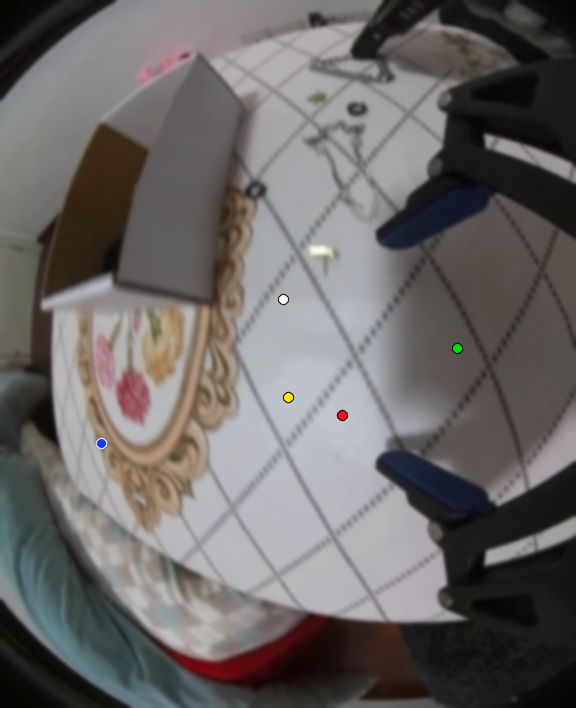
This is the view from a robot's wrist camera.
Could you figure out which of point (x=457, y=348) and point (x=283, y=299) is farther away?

point (x=283, y=299)

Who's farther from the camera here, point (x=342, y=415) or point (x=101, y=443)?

point (x=101, y=443)

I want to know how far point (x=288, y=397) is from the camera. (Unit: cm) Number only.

14.1

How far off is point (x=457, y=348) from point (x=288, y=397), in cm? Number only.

8.8

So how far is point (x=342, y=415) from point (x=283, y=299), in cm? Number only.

6.7

